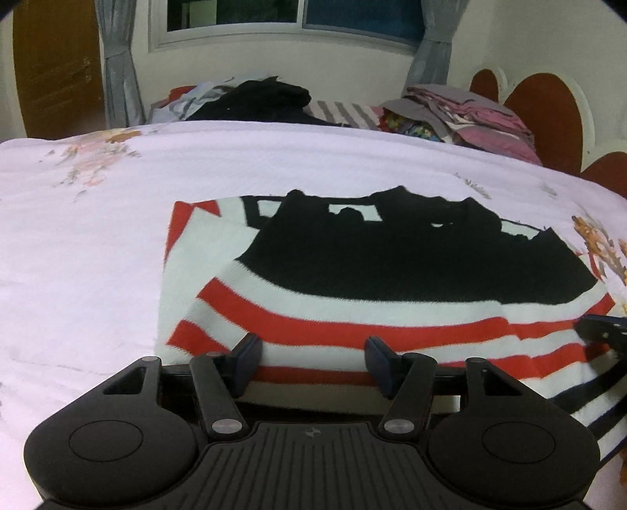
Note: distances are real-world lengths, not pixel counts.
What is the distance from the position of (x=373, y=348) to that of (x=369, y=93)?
181.3cm

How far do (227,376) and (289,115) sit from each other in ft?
3.551

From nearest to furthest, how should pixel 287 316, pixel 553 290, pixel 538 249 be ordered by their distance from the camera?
pixel 287 316
pixel 553 290
pixel 538 249

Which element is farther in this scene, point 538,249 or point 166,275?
point 538,249

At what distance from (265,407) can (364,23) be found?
6.292 feet

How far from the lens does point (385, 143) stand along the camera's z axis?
0.389m

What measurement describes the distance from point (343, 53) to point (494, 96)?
91.6cm

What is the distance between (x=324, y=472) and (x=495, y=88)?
1.928 metres

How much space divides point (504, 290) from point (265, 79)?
4.361 ft

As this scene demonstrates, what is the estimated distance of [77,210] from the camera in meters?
0.235

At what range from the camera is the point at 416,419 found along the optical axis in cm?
6.4

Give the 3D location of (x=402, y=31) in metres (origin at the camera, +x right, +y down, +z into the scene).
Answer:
(0.535, -1.472, 1.274)

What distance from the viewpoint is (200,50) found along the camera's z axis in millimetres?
1209

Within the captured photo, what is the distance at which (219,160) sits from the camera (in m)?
0.314

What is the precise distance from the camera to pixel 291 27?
122.3 cm

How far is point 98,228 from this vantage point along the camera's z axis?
0.221 meters

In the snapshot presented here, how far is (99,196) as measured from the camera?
0.252 meters

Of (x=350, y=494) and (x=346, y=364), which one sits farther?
(x=346, y=364)

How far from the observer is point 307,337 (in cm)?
16.3

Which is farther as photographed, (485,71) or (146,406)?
(485,71)

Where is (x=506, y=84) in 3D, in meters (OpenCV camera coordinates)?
(1.074, -1.059, 1.128)

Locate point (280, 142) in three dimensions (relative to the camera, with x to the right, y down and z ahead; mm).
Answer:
(-44, -171, 358)

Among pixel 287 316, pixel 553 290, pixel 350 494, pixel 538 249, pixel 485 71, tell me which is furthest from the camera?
pixel 485 71
